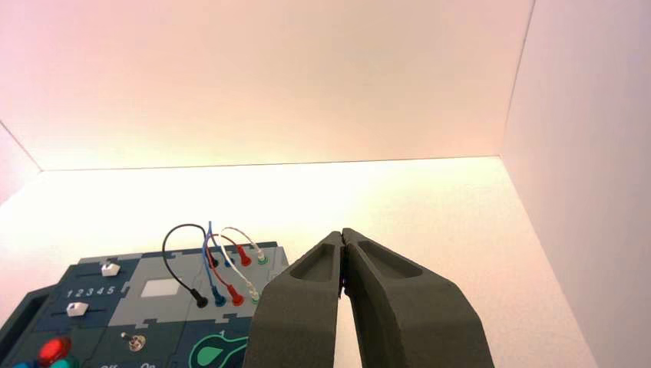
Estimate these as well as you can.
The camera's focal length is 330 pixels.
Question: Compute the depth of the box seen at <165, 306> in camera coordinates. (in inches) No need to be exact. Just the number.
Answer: 16

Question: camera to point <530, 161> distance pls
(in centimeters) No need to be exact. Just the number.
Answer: 52

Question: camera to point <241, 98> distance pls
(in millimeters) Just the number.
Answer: 636

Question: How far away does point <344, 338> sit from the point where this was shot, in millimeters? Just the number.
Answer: 427

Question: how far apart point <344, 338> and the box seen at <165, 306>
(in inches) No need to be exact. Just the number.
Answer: 9

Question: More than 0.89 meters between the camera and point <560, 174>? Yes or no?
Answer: no

